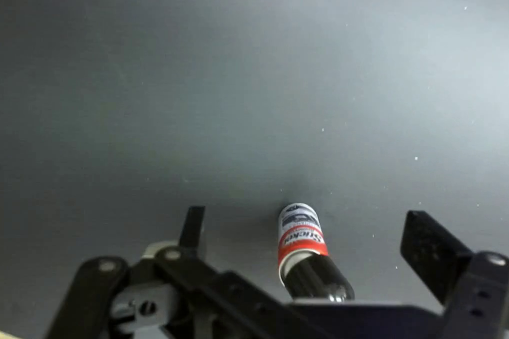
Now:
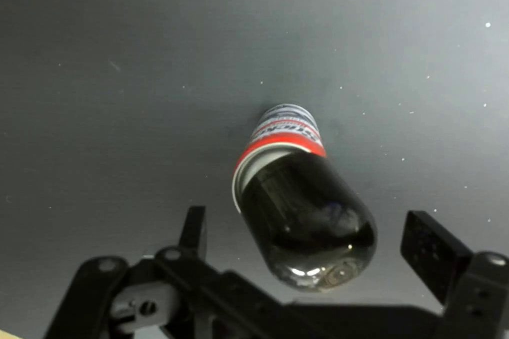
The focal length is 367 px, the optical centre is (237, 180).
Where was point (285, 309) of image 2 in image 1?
on the gripper
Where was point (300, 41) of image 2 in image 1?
[305, 166]
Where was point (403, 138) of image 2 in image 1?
[372, 223]
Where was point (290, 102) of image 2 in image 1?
[300, 201]
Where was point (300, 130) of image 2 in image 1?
[312, 236]
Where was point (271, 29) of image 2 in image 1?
[287, 160]
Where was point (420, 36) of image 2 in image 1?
[378, 164]
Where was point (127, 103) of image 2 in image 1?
[193, 203]
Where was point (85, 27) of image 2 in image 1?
[167, 158]
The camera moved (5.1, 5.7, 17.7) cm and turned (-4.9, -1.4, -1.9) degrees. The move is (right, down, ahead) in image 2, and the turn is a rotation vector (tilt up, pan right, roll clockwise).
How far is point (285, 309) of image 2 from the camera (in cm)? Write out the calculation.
In image 1: it moves with the camera, so can't triangulate
Depth by eye ≈ 8.6 cm
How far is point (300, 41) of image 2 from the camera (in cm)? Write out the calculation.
In image 1: (305, 166)
Lens distortion: small
Without the rotation = (305, 166) rotated by (4.9, 1.4, 1.9) degrees = (316, 137)
Shift in y = 137 − 41 = 96 px
Pixels from centre = 137 − 180 = -43 px
Depth = (focal length × move down − pixels from centre × move ahead) ÷ shift = (367 × 5.7 − (-43) × 17.7) ÷ 96 = (2091.9 − (-761.1)) ÷ 96 = 2853 ÷ 96 = 29.7 cm
